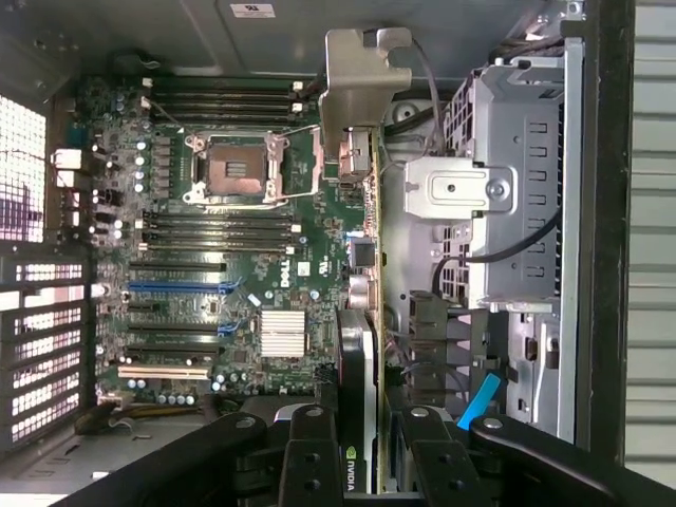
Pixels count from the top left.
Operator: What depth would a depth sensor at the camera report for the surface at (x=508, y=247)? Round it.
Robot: approx. 0.33 metres
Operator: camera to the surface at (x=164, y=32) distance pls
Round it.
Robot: approx. 0.33 metres
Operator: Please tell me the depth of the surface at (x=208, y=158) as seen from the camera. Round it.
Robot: approx. 0.40 metres
